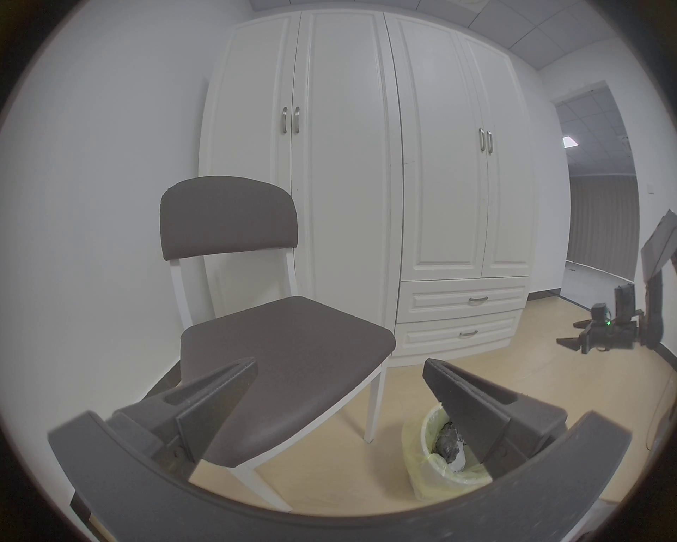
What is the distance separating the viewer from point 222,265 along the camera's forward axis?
66.3 cm

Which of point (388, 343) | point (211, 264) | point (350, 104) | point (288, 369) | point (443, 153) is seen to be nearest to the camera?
point (288, 369)

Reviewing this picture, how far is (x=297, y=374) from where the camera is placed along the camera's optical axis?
0.833ft

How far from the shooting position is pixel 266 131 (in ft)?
1.776

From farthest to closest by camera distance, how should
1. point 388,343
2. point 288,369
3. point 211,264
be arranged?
point 211,264 > point 388,343 > point 288,369

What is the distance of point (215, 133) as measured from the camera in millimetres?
531

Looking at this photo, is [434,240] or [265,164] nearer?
[265,164]

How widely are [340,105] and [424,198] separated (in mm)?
465

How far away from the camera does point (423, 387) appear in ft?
2.194

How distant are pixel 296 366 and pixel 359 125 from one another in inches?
29.19

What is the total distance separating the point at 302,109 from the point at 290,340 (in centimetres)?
74.7

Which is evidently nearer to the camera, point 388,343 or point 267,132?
point 388,343

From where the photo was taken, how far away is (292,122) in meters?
0.533

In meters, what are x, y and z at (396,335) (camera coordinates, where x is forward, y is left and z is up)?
(0.755, -0.255, -0.275)

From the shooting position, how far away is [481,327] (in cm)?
75.7

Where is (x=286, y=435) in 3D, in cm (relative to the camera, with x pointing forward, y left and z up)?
(16.8, 6.1, -19.5)

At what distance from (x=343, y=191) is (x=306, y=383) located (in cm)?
57.9

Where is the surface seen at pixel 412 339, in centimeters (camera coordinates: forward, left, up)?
(76.3, -33.3, -30.4)

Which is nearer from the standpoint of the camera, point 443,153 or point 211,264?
point 443,153

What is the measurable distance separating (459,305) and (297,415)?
0.796 m

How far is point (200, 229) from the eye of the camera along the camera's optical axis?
1.207ft

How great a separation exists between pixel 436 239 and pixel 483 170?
0.385m

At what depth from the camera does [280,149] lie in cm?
56.2
